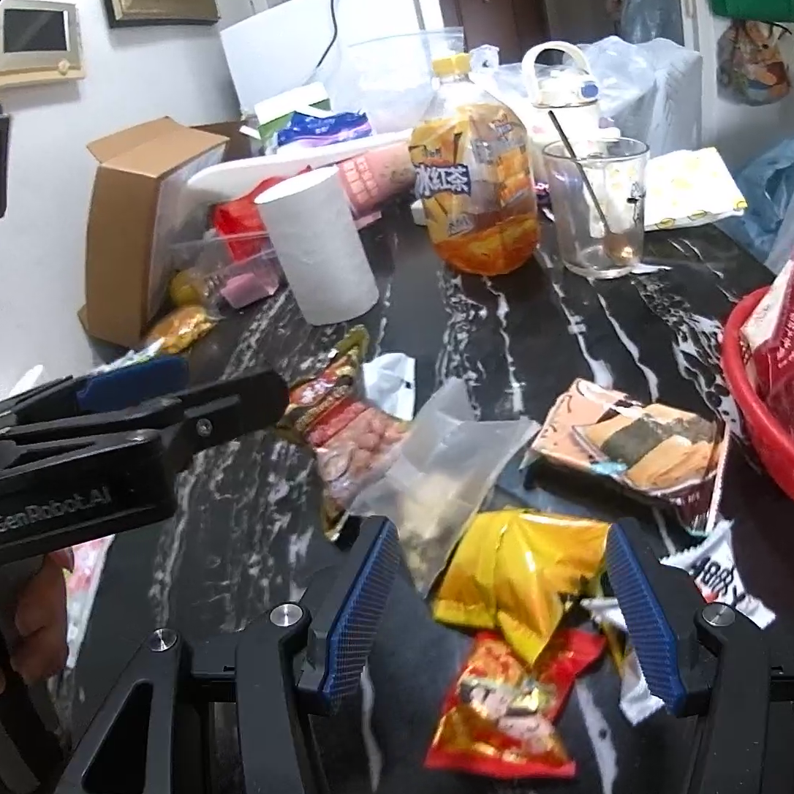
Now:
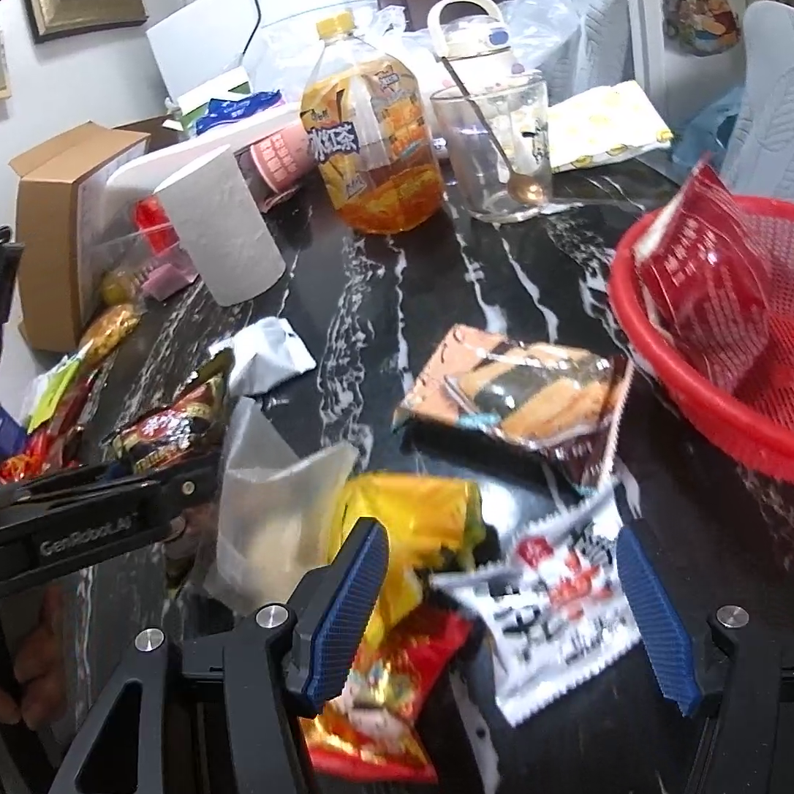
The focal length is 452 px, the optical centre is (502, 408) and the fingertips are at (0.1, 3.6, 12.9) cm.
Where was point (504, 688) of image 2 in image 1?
[630, 695]
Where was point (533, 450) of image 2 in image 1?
[654, 496]
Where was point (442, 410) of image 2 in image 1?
[574, 456]
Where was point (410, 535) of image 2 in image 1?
[556, 565]
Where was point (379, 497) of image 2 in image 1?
[532, 531]
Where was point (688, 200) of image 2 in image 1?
[790, 295]
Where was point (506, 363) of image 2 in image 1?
[627, 418]
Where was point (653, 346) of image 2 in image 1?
[760, 415]
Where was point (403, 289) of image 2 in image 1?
[508, 334]
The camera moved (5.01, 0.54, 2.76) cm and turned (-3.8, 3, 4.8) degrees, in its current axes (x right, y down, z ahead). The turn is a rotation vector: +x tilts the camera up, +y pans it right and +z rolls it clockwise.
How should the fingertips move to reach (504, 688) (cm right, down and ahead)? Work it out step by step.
Match in image 1: (630, 695)
Lens distortion: too large to triangulate
Estimated depth ≈ 12.6 cm
Right of the camera ≈ 0.1 cm
Down from the camera ≈ 9.1 cm
Offset = (right, down, depth) − fingertips = (0.1, 9.1, 12.6) − (0.1, 3.6, 12.9) = (0.0, 5.5, -0.3) cm
Would the fingertips close on that exact spot? no
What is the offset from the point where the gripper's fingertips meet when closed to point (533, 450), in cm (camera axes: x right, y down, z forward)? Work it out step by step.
Match in image 1: (654, 496)
Lens distortion: too large to triangulate
Estimated depth ≈ 17.2 cm
Right of the camera = (x − centre x) × depth ÷ focal length = (533 − 502) × 17.2 ÷ 452 = 1.2 cm
Down from the camera = (y − centre y) × depth ÷ focal length = (450 − 408) × 17.2 ÷ 452 = 1.6 cm
Offset = (right, down, depth) − fingertips = (1.2, 1.6, 17.2) − (0.1, 3.6, 12.9) = (1.1, -2.0, 4.3) cm
Would the fingertips close on that exact spot? no
